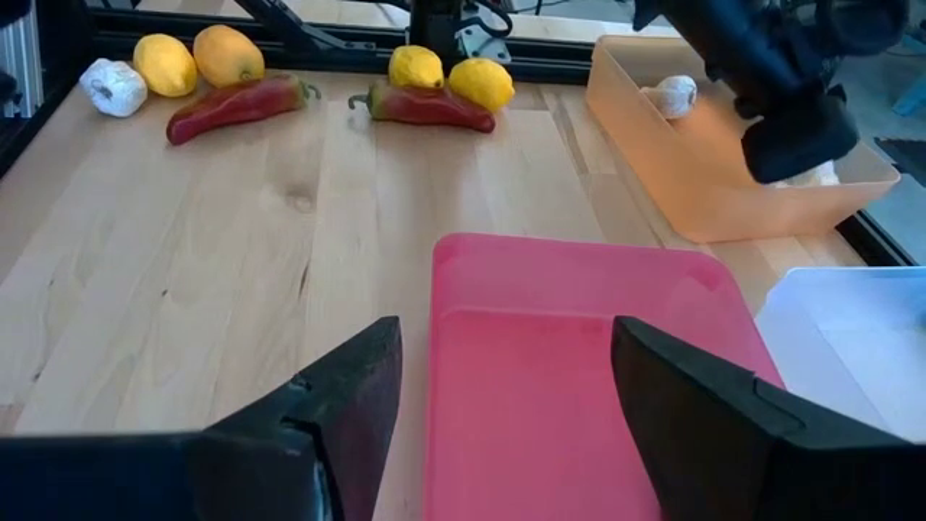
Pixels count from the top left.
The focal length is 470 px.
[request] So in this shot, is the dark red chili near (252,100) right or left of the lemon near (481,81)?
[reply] Left
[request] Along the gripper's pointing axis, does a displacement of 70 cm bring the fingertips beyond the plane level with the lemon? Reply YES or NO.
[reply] YES
